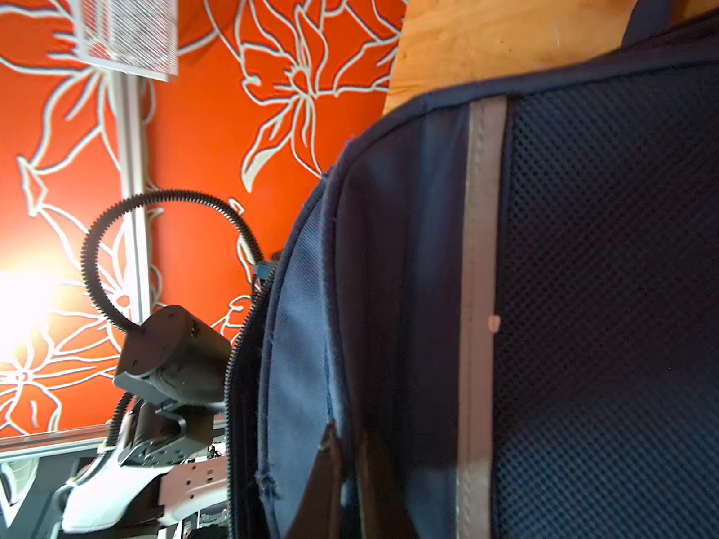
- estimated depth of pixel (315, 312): 3.8 in
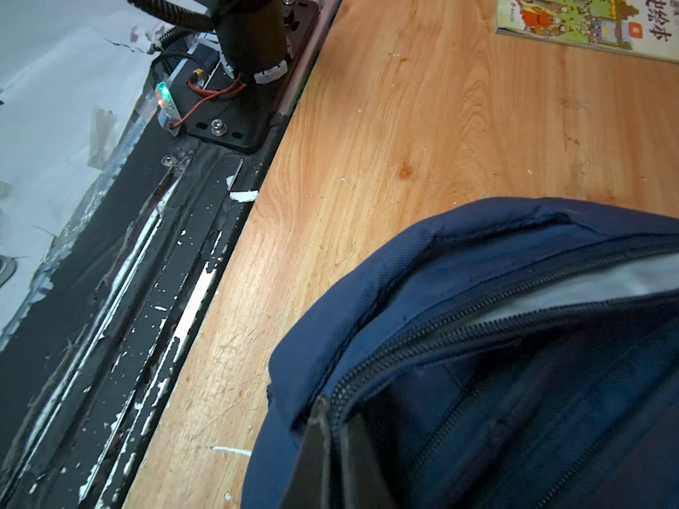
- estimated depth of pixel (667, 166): 10.2 in
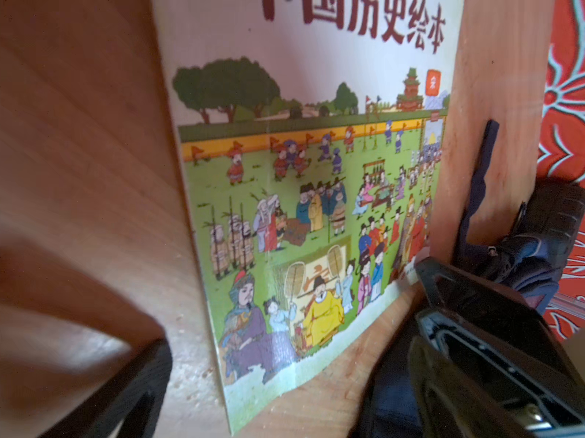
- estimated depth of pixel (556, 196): 18.2 in
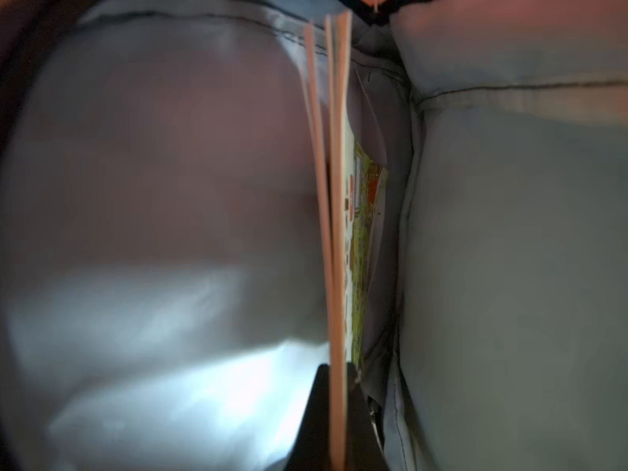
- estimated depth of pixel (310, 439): 2.5 in
